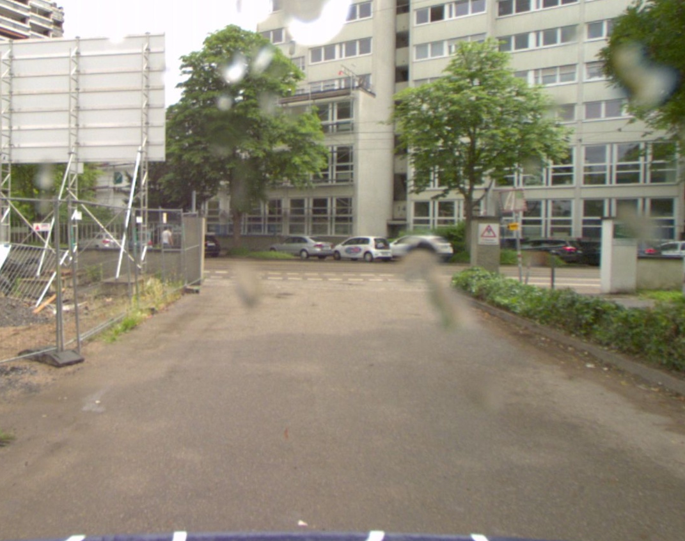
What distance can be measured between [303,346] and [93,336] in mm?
3145

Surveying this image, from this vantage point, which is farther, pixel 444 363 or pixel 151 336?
pixel 151 336

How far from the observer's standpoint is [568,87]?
46.3 metres

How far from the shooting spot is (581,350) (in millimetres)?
8495

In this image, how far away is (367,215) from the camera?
44.5 m

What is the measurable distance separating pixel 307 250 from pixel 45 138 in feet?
70.3

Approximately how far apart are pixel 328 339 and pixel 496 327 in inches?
123

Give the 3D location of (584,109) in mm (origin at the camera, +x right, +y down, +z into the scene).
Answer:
(15717, -11296, 46077)

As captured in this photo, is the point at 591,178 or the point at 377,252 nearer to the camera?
the point at 377,252

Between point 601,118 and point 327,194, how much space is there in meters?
18.9

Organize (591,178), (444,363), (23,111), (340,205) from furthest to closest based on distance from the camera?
(340,205)
(591,178)
(23,111)
(444,363)

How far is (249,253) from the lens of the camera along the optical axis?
35720 millimetres

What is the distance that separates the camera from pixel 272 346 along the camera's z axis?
8.64 m

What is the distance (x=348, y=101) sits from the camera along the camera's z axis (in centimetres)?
4293

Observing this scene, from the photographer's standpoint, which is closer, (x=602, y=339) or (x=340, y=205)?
(x=602, y=339)

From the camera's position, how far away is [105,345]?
7957mm

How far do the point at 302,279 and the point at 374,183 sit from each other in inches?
977

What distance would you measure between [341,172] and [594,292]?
3381 cm

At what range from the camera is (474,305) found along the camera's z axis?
42.6ft

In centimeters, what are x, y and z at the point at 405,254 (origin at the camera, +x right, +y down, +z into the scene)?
(312, -100, 3610)

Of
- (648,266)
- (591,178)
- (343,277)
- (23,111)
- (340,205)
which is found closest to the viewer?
(23,111)

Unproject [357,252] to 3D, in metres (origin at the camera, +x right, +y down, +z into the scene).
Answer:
(0.45, -1.04, 35.08)

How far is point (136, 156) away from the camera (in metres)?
14.8
